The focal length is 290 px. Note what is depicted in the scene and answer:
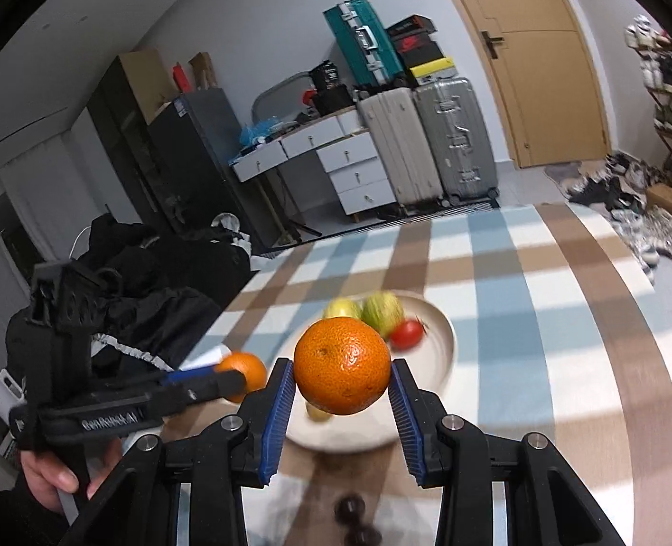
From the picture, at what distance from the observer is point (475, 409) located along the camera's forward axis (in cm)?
19.9

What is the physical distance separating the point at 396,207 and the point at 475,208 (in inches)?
19.61

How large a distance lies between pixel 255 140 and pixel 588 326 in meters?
2.090

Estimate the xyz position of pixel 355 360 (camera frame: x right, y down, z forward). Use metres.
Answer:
(0.008, 0.033, 0.108)

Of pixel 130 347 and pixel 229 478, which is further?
pixel 130 347

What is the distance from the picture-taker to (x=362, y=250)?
0.528m

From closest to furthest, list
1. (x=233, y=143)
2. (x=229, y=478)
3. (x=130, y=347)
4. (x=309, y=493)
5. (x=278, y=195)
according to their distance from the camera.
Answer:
1. (x=229, y=478)
2. (x=309, y=493)
3. (x=130, y=347)
4. (x=233, y=143)
5. (x=278, y=195)

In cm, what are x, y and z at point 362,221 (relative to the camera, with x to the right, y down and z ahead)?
(18.2, -35.5, 196.6)

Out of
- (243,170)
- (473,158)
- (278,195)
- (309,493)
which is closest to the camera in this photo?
(309,493)

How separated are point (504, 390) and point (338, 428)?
0.150 m

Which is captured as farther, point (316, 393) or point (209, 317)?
point (209, 317)

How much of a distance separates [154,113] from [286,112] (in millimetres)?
1212

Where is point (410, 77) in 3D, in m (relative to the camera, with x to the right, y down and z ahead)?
(0.424, -1.153, 1.385)

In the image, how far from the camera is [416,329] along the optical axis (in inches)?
10.80

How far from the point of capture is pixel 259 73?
1.871 m

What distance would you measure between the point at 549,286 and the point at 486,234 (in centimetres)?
15.9

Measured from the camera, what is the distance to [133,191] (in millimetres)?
2347

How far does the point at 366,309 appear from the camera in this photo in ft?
0.998

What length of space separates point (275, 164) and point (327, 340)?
1867 millimetres

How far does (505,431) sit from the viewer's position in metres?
0.170

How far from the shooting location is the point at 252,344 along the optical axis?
41.6 centimetres

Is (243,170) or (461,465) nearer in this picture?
(461,465)

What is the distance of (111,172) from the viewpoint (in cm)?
226.1
